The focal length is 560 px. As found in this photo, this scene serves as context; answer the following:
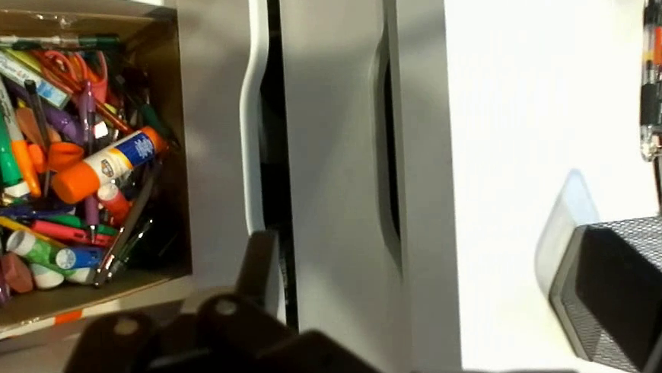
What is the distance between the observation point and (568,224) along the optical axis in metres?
0.386

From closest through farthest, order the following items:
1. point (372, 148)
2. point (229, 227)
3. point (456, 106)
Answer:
point (456, 106)
point (372, 148)
point (229, 227)

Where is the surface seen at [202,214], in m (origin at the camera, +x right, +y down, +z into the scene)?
(-0.105, 0.023, 0.452)

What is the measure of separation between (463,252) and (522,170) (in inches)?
3.19

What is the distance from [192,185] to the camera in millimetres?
461

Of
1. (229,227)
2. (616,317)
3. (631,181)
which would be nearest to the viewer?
(616,317)

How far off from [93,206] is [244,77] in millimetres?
185

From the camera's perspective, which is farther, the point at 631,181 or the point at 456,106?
the point at 631,181

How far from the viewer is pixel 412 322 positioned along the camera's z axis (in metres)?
0.318

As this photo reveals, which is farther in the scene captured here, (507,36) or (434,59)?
(507,36)

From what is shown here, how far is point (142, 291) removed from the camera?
482 millimetres

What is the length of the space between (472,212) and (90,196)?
1.080ft

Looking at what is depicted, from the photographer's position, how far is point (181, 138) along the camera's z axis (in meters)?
0.498

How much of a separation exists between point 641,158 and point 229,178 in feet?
1.182

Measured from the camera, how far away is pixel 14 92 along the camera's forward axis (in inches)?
18.68

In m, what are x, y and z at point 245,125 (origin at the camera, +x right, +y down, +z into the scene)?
(-0.064, -0.045, 0.413)

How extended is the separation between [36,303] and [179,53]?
0.766 ft

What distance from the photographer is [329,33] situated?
37.5 cm

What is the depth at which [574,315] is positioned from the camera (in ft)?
1.198

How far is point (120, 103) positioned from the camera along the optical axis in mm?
519

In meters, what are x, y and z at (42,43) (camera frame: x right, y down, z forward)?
(-0.240, -0.119, 0.461)

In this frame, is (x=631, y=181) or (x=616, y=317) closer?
(x=616, y=317)

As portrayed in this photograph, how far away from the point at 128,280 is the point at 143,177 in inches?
3.65
